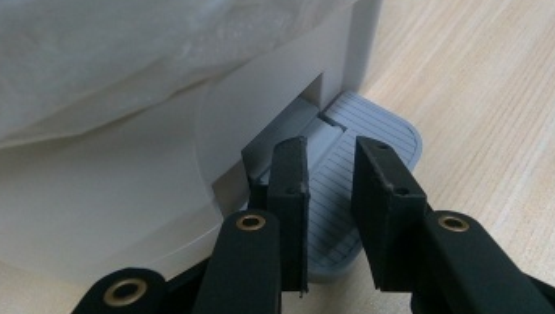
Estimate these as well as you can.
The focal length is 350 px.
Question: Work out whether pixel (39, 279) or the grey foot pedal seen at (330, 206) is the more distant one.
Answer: Pixel (39, 279)

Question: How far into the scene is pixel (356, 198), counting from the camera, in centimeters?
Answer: 9.4 cm

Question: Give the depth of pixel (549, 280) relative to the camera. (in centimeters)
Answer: 10.2 cm

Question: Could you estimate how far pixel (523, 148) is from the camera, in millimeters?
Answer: 130 mm

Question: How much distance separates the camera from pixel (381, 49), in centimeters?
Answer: 17.0 cm

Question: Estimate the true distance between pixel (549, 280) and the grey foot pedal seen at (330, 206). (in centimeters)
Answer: 7.1 cm

